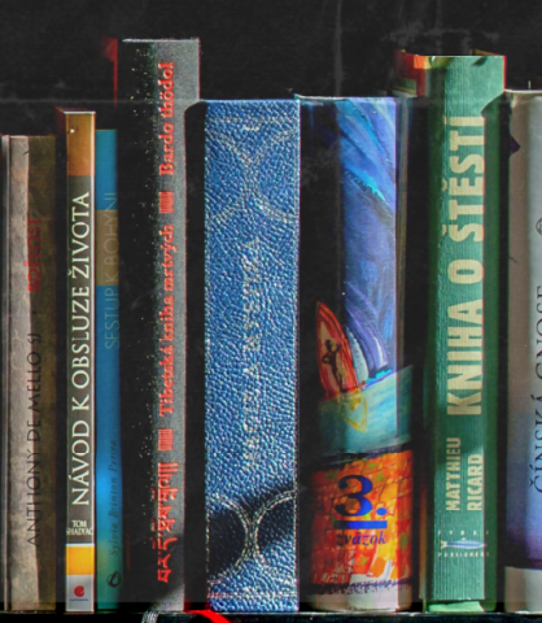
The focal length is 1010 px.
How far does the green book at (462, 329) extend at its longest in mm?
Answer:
211 mm
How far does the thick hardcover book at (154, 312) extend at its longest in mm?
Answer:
216 mm
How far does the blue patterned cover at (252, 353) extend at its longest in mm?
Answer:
195 mm
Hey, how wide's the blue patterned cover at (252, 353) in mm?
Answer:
33 mm
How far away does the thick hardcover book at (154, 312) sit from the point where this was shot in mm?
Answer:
389 mm
